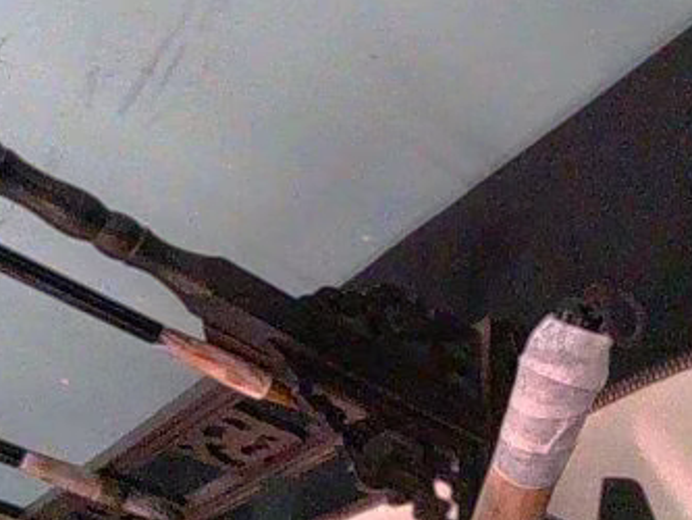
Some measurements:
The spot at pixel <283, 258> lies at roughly 49.3 cm from the camera.
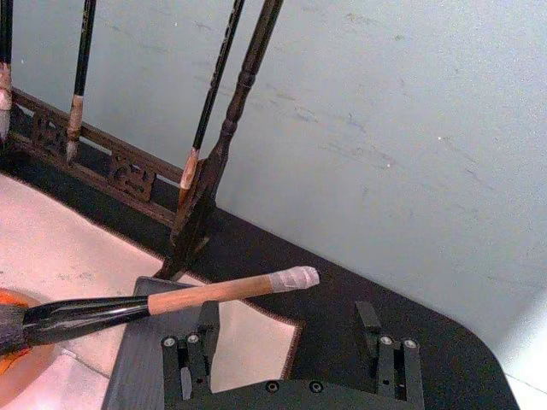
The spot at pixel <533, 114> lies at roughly 35.5 cm from the camera.
